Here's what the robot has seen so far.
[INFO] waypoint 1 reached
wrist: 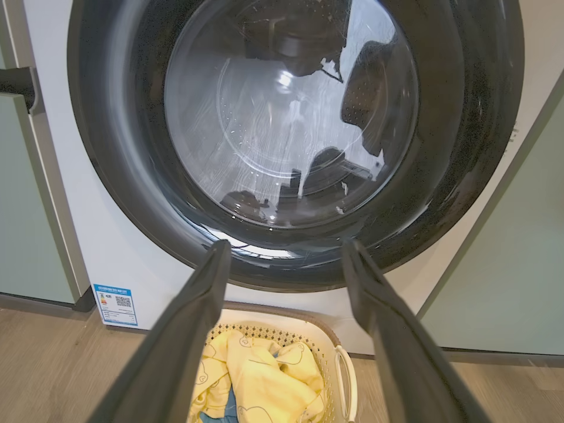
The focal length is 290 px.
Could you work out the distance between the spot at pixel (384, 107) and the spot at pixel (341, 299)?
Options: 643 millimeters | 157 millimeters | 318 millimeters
318 millimeters
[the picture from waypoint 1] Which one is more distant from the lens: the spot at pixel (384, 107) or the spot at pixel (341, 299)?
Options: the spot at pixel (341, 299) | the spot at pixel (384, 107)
the spot at pixel (341, 299)
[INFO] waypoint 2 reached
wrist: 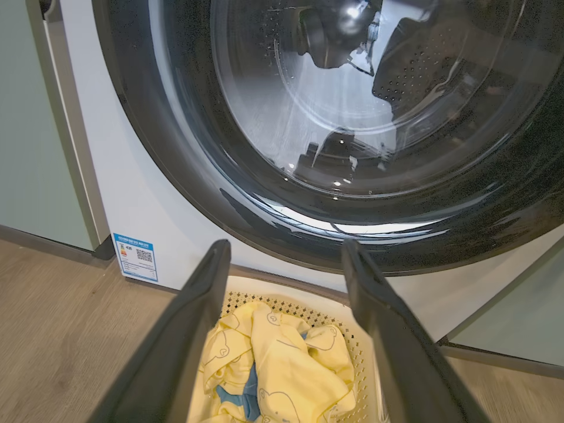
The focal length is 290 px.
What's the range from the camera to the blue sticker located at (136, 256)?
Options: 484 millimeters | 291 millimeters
484 millimeters
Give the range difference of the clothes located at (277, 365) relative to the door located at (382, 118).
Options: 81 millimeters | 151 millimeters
81 millimeters
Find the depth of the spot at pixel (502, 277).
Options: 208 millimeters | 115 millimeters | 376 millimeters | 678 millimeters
376 millimeters
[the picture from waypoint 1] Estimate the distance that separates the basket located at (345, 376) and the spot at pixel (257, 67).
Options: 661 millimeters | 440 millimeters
440 millimeters
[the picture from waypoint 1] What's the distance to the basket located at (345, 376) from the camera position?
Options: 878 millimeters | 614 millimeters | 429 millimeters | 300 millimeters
429 millimeters
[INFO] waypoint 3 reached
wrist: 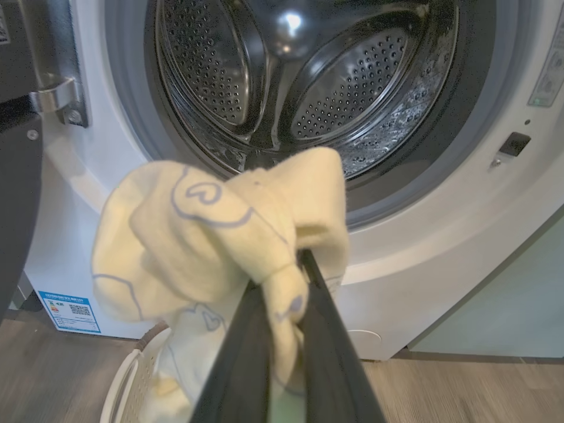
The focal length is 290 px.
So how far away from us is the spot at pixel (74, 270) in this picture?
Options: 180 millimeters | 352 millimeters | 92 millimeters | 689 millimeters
352 millimeters
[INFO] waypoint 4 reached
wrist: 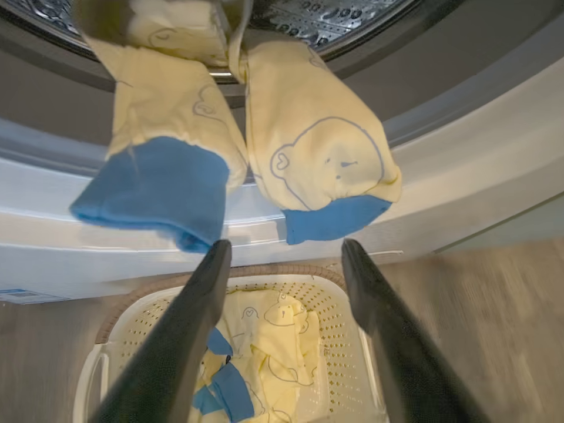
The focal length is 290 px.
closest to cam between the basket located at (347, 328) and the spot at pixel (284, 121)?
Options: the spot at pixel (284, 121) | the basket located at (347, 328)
the spot at pixel (284, 121)
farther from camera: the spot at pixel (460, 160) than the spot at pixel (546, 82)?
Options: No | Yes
Yes
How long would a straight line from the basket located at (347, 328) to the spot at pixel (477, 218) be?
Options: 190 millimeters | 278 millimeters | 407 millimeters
190 millimeters
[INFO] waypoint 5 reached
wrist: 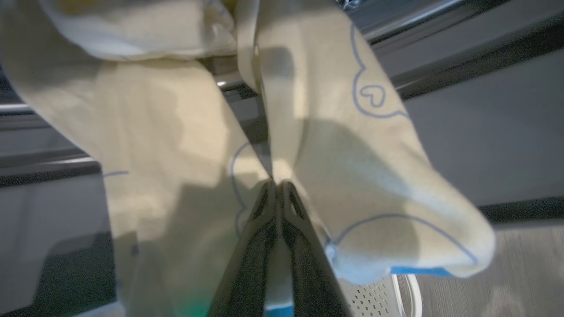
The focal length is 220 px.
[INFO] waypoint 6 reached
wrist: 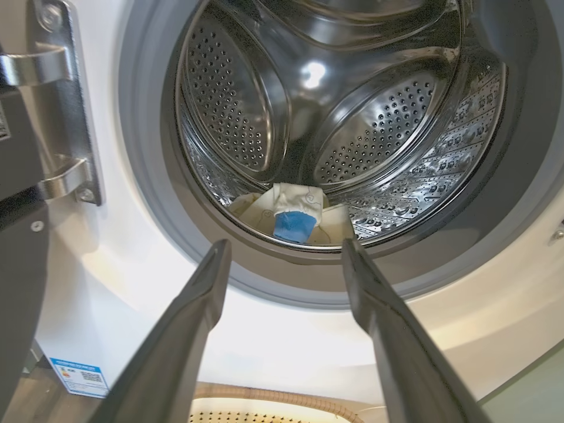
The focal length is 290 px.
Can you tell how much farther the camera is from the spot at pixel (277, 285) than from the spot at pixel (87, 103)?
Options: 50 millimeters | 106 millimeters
106 millimeters
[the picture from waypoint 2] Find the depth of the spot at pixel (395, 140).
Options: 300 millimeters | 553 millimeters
300 millimeters
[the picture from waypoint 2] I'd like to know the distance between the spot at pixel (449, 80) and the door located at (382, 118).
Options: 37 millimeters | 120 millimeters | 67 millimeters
67 millimeters
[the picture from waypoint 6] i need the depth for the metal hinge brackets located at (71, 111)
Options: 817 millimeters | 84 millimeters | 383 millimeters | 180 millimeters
180 millimeters
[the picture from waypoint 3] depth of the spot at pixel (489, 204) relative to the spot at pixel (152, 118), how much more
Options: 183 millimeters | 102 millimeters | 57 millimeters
57 millimeters
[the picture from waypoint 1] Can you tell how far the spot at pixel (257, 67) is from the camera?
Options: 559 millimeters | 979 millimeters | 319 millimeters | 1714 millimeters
319 millimeters
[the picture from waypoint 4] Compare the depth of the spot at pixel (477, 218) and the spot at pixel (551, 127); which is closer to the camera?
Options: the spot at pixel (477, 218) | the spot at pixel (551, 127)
the spot at pixel (551, 127)
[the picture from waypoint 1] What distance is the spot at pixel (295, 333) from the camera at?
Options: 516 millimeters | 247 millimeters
516 millimeters
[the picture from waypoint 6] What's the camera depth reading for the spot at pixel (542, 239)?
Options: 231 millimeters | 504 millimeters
231 millimeters
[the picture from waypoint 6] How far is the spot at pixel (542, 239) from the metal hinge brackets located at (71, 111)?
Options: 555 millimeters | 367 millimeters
367 millimeters
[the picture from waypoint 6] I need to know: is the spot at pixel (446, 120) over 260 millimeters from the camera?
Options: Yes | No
Yes
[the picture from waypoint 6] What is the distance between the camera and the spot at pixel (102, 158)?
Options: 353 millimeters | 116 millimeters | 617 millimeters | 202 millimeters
202 millimeters
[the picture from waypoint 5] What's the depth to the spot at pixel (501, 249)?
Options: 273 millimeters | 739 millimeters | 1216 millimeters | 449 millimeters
449 millimeters
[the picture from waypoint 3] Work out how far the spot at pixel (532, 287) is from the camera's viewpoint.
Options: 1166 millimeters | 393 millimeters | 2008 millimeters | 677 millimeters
393 millimeters
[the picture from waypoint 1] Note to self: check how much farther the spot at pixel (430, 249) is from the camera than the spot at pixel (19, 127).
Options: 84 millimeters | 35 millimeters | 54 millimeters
84 millimeters
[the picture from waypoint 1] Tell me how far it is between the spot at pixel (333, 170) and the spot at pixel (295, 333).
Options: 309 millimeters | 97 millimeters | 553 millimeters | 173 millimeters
309 millimeters
